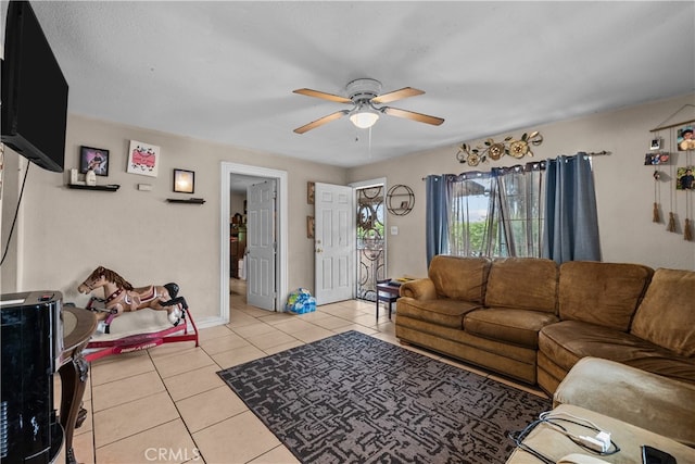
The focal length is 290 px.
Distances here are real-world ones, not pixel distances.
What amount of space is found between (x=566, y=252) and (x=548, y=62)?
6.38 feet

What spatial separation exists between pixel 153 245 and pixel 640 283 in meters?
4.79

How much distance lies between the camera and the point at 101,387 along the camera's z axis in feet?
7.90

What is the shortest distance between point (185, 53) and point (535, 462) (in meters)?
2.78

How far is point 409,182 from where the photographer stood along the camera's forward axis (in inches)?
183

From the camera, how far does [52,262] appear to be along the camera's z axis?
287cm

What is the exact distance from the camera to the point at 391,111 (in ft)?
7.94

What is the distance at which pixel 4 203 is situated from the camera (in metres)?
2.36

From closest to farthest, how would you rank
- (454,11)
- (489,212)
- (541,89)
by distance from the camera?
(454,11)
(541,89)
(489,212)

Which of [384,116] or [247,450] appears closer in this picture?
[247,450]

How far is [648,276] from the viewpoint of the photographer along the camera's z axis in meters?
2.38

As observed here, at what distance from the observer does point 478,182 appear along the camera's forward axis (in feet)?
12.6

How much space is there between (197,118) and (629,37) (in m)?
3.59

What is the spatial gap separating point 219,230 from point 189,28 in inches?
105

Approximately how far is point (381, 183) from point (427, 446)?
12.9 feet

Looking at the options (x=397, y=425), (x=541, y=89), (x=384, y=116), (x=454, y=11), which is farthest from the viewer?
(x=384, y=116)

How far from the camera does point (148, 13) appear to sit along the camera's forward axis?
1604 mm

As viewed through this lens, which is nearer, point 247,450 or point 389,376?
point 247,450

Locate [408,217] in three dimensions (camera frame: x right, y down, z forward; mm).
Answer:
(973, -224, 4641)

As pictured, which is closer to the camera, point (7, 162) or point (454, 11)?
point (454, 11)

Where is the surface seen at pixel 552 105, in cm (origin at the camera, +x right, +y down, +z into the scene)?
(196, -121, 280)

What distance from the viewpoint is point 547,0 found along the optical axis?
1.52m

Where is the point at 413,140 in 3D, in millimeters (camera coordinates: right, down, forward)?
(877, -1218, 3906)
